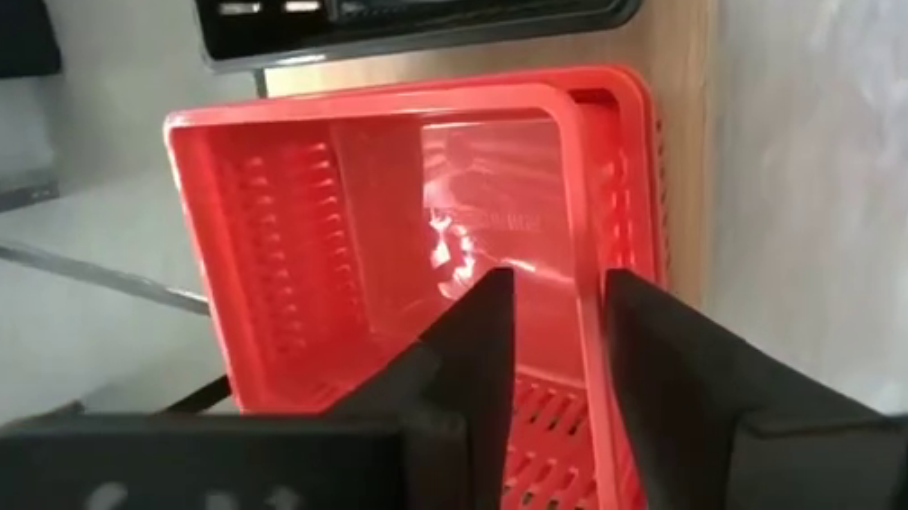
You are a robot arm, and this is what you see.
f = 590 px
Q: How big is the gap between the gripper tips and the red basket at pixel (x=377, y=258)? Reply in plain English.
A: Measured from the fingertips, the red basket at pixel (x=377, y=258) is 16.8 centimeters away.
